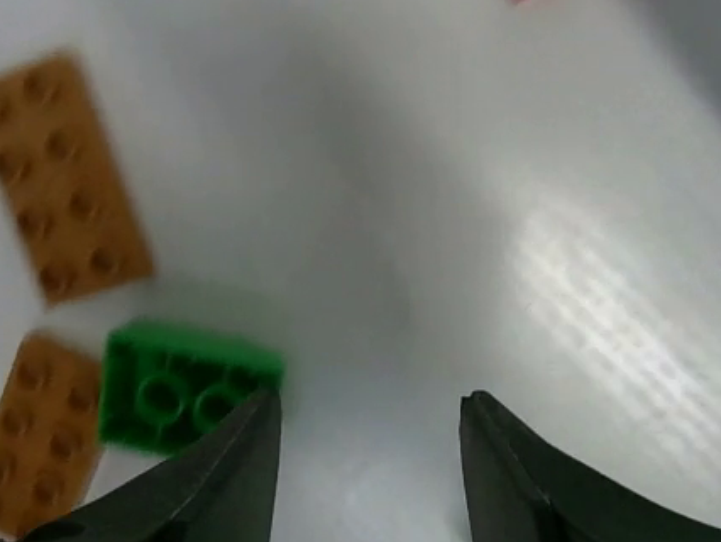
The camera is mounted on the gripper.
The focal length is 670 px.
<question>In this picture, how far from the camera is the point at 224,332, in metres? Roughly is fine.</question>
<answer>0.19 metres</answer>
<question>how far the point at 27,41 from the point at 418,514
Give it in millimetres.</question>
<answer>174 millimetres</answer>
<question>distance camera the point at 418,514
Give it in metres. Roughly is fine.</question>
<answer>0.19 metres</answer>
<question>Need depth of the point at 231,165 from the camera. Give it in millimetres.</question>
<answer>187 millimetres</answer>
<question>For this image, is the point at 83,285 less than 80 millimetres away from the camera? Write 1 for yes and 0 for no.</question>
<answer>0</answer>
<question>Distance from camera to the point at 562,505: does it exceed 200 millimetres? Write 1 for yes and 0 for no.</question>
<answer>0</answer>
